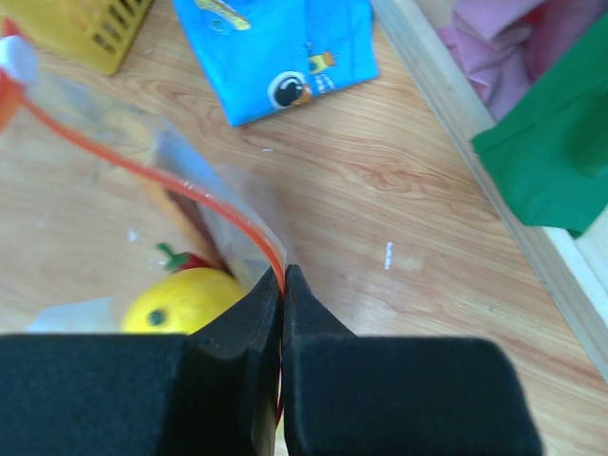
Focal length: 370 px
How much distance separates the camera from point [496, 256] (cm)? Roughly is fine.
35 centimeters
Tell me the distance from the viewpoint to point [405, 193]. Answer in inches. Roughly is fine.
14 inches
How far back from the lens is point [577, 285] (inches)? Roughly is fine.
12 inches
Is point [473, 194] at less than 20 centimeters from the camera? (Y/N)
N
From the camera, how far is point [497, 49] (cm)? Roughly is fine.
29 centimeters
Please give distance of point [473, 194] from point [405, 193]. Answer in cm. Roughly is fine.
7 centimeters
